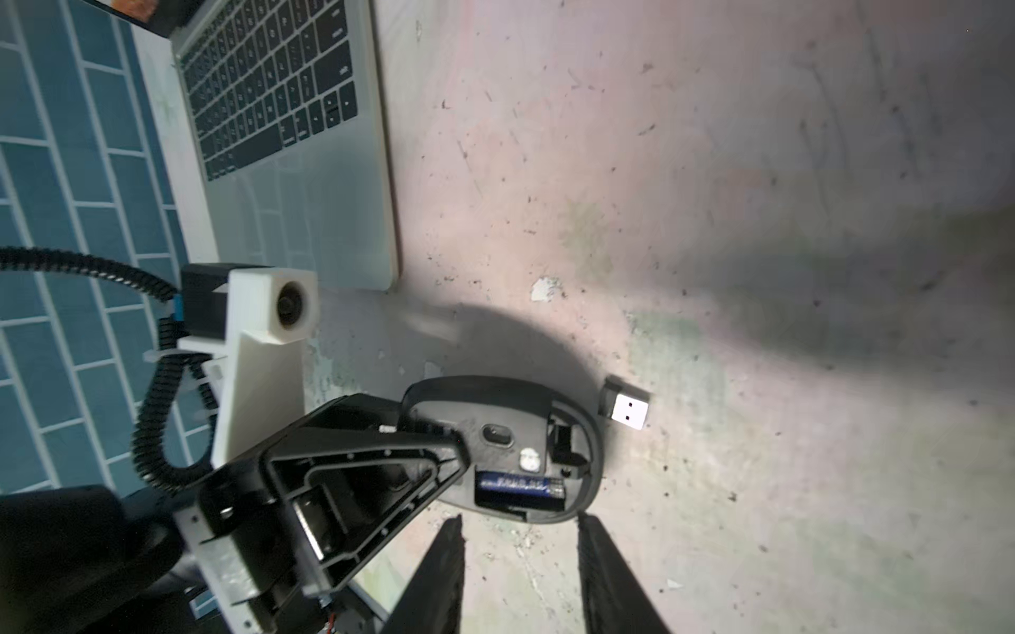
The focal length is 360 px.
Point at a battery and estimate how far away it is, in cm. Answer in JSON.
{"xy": [519, 487], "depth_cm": 16.3}
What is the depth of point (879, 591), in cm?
11.7
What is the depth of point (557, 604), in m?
0.208
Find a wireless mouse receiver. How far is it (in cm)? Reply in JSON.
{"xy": [625, 408], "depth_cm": 15.6}
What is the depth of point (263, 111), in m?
0.270
